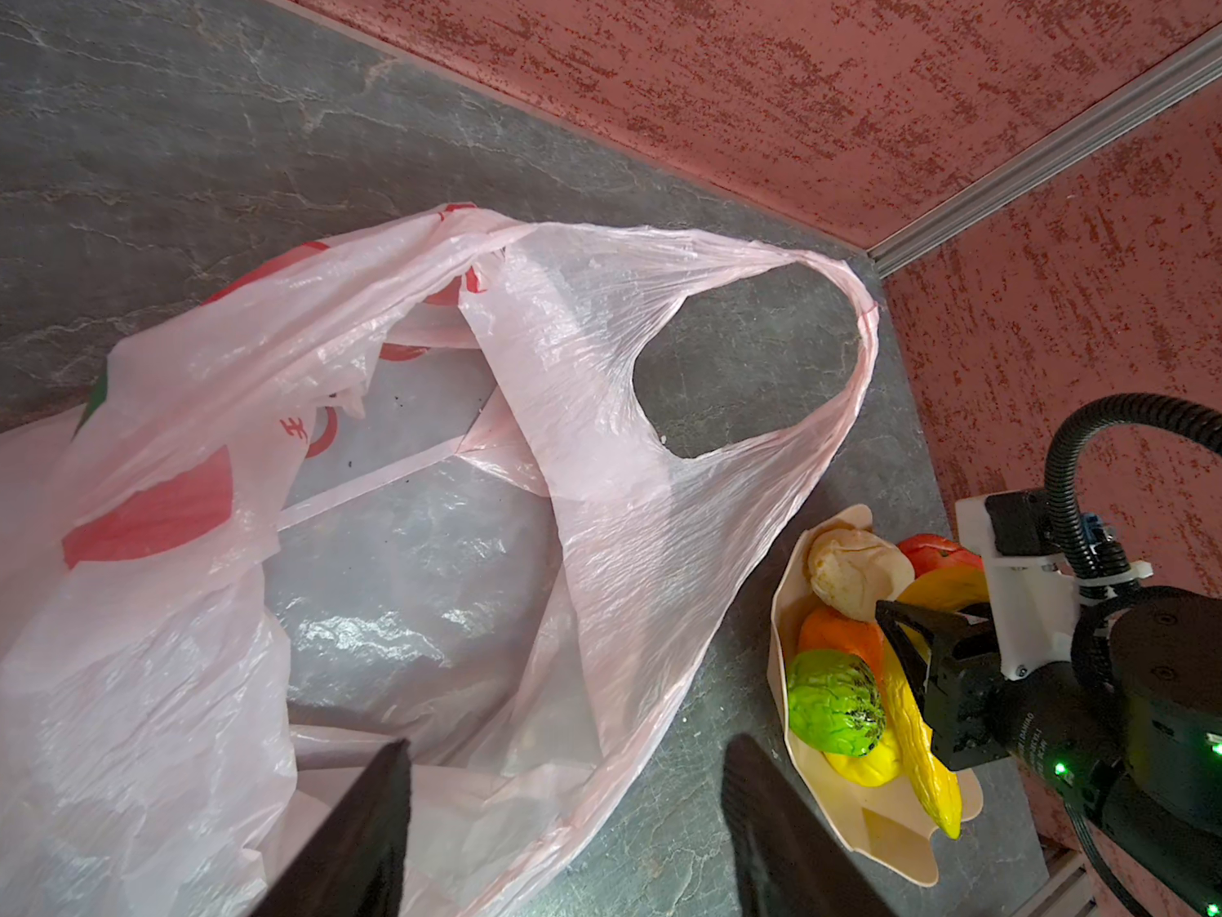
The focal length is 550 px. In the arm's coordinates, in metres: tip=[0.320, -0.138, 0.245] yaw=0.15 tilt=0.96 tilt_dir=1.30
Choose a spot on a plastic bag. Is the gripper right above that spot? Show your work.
Plastic bag: at (554, 323)
Where the gripper would land: (326, 721)
Offset right in the image ≈ 0.060 m
Offset up in the image ≈ 0.169 m
Image right, in the arm's axes = (cos(yaw), sin(yaw)) = (cos(0.15), sin(0.15)) = (0.989, 0.149)
Image up, in the arm's axes = (-sin(yaw), cos(yaw)) = (-0.149, 0.989)
Move = offset right * image right + offset up * image up = 0.060 * (0.989, 0.149) + 0.169 * (-0.149, 0.989) = (0.034, 0.176) m
New position = tip + move = (0.320, -0.138) + (0.034, 0.176) = (0.354, 0.038) m
Distance to move = sqrt(0.034^2 + 0.176^2) = 0.179 m
Lined up (within 0.02 m)? 0.179 >= 0.02, so no
